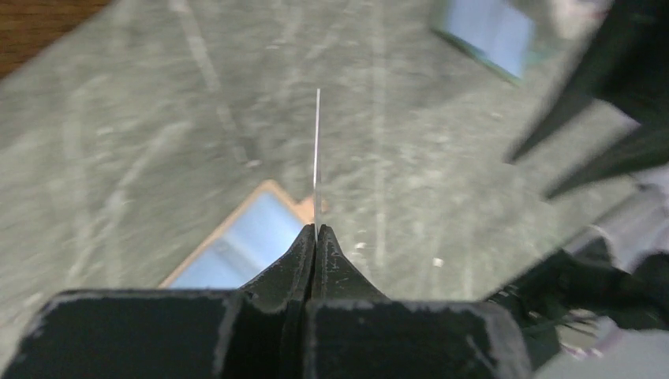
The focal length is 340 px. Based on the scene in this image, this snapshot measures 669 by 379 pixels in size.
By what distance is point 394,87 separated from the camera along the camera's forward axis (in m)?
0.400

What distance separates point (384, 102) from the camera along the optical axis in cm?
39.4

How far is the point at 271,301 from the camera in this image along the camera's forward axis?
0.071 m

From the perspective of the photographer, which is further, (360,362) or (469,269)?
(469,269)

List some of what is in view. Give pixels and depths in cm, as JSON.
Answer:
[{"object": "thin card", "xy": [316, 161], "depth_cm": 35.5}]

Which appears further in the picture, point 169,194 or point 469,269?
point 469,269

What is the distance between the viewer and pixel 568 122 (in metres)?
0.217

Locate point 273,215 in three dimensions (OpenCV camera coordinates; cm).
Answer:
(-5.9, 2.4, 33.3)

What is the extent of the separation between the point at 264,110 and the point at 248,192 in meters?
0.083

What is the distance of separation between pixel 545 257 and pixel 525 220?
6.5 centimetres

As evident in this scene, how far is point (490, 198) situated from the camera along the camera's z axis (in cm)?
44.6

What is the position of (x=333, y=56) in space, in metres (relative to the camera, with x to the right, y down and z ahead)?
(0.000, -0.148, 0.373)

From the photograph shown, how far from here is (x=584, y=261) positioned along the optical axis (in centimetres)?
48.9

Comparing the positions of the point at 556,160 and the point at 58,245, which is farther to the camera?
the point at 556,160

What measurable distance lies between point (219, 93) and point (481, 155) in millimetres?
329

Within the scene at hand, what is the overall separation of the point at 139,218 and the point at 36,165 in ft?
0.280

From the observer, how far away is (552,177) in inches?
19.46

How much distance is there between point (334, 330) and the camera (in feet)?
0.105
